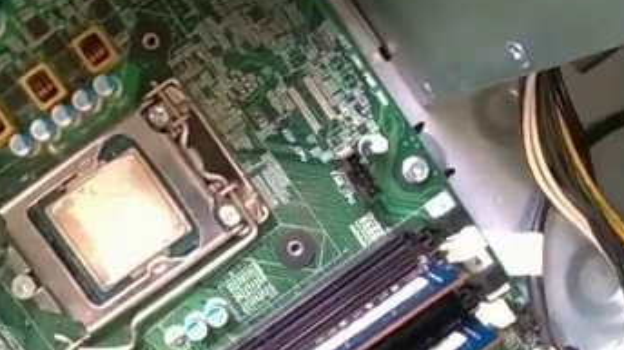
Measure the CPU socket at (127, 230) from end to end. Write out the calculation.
Physical span ≈ 7.2 cm
Opposite edges: (37, 300), (229, 152)
Span in pixels = √((229 − 37)² + (300 − 152)²) = 242 px
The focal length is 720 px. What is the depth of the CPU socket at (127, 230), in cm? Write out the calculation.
Depth = focal length × physical span ÷ span in pixels = 720 × 7.2 ÷ 242 = 21.4 cm
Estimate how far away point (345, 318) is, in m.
0.21
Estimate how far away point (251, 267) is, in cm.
21.8
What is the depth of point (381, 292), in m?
0.21
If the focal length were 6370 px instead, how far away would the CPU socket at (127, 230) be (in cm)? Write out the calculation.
Depth = focal length × physical span ÷ span in pixels = 6370 × 7.2 ÷ 242 = 189.5 cm
